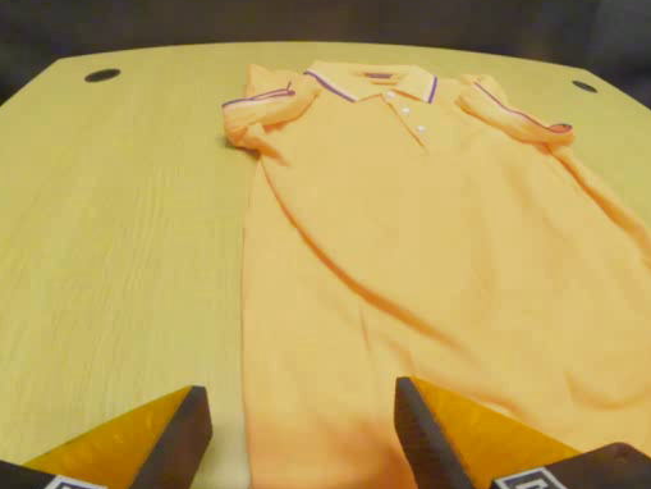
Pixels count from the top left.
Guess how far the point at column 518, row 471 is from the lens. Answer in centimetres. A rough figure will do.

It's 8 centimetres away.

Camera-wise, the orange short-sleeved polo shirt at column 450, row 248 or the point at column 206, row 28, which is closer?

The orange short-sleeved polo shirt at column 450, row 248 is closer.

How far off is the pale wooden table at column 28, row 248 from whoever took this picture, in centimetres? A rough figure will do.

That's 25 centimetres.

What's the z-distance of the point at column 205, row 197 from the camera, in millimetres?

Approximately 307 millimetres.

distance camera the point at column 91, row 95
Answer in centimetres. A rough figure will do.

Around 46 centimetres.

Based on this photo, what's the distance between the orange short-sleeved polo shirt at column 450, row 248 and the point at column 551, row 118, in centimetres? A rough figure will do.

They're about 38 centimetres apart.

